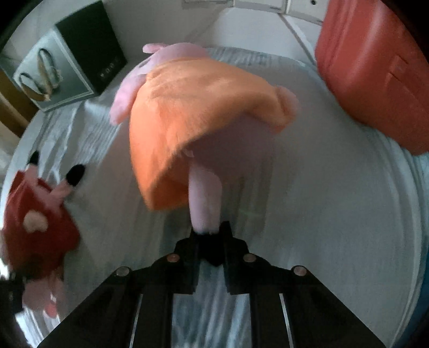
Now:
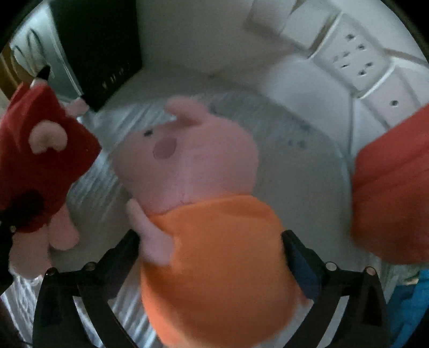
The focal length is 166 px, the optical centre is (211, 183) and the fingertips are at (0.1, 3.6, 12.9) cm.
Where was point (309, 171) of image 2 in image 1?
[276, 76]
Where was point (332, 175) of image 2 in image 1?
[302, 77]
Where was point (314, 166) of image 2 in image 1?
[281, 74]
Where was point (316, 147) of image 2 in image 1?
[277, 63]
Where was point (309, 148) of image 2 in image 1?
[271, 65]
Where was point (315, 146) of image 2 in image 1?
[276, 62]
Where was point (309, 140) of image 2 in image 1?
[269, 61]
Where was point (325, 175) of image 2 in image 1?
[295, 77]
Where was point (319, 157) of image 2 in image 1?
[283, 68]
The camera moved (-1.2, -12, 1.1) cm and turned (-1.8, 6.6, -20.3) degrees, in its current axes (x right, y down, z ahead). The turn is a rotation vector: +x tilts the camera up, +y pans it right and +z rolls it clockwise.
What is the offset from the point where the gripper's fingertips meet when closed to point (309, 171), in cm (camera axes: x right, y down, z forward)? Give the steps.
Match in image 1: (276, 76)
Lens distortion: too large to triangulate
Depth ≈ 21.2 cm
Right of the camera ≈ 14.3 cm
Down from the camera ≈ -1.8 cm
From the fingertips = (right, down, depth) - fingertips = (14.3, -1.8, 21.2) - (0.1, 3.6, 12.9) = (14.2, -5.4, 8.3) cm
Between the fingers? no
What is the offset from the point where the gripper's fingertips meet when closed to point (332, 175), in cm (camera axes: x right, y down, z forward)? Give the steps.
Match in image 1: (302, 77)
Lens distortion: too large to triangulate
Depth ≈ 22.2 cm
Right of the camera ≈ 20.2 cm
Down from the camera ≈ -1.3 cm
From the fingertips = (right, down, depth) - fingertips = (20.2, -1.3, 22.2) - (0.1, 3.6, 12.9) = (20.1, -4.9, 9.3) cm
Between the fingers? no
